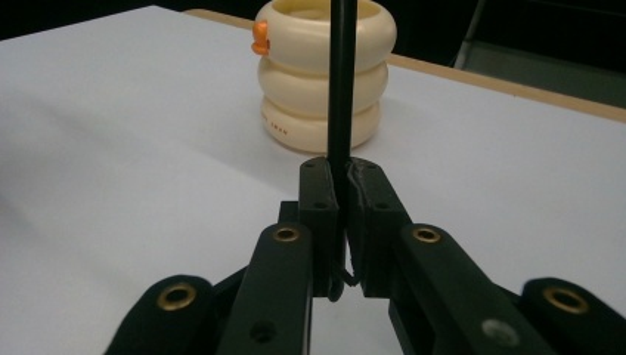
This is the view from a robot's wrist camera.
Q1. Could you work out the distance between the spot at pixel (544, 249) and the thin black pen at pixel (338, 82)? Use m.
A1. Just about 0.18m.

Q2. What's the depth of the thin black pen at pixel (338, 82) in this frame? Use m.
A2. 0.08m from the camera.

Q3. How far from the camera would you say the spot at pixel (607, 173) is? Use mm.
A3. Roughly 251mm from the viewpoint.

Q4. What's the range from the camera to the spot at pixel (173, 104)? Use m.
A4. Close to 0.31m.

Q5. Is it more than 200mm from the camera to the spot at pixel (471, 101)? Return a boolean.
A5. True

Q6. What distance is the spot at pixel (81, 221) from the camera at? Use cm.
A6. About 20cm.

